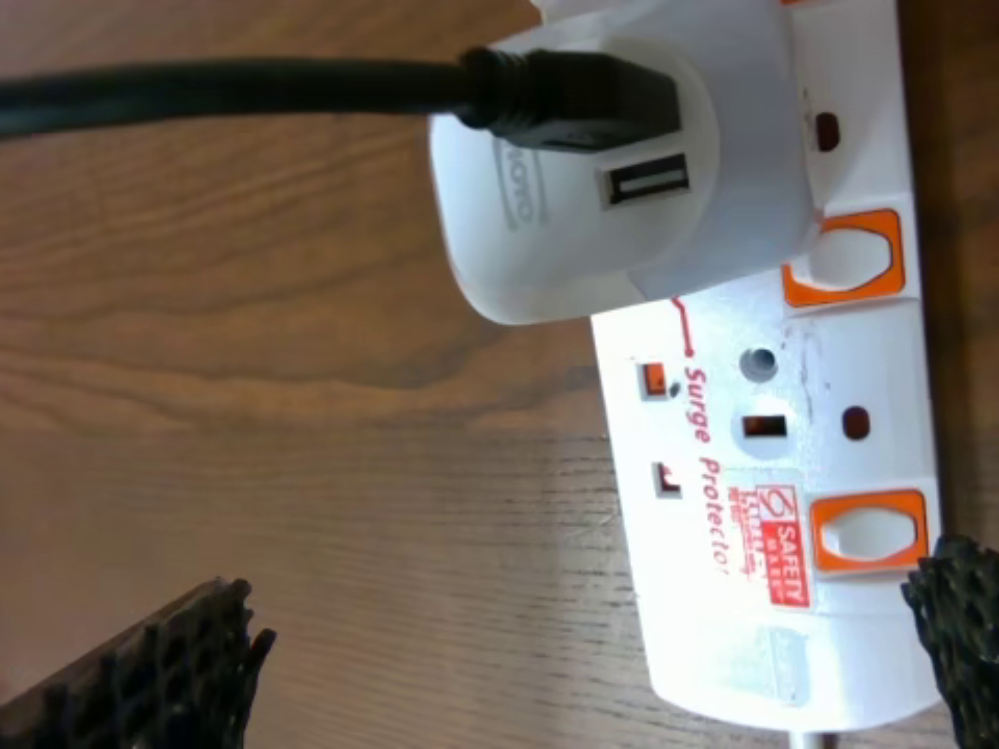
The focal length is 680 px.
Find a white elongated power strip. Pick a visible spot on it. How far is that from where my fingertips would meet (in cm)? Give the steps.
Where the fingertips would meet: pixel (556, 619), depth ≈ 9.5 cm
White elongated power strip: pixel (764, 373), depth ≈ 13.5 cm
Ahead = object depth - fingertip depth = 13.5 - 9.5 = 4.0 cm
Right of the fingertips ≈ 4.2 cm
Down from the fingertips ≈ -3.4 cm
Total distance = √(ahead² + right² + down²) = √(4.0² + 4.2² + (-3.4)²) = 6.7 cm
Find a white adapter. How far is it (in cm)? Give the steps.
Pixel: (579, 231)
Edges: (438, 194), (800, 118)
Apparent span = √((800 - 438)² + (194 - 118)²) = 370 px
True span ≈ 6.3 cm
Depth = focal length × true span / apparent span = 680 × 6.3 / 370 = 11.6 cm
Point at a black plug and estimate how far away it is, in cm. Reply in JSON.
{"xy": [579, 102], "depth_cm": 7.8}
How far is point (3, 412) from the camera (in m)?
0.35
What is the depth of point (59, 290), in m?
0.30
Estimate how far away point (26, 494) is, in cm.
36.4
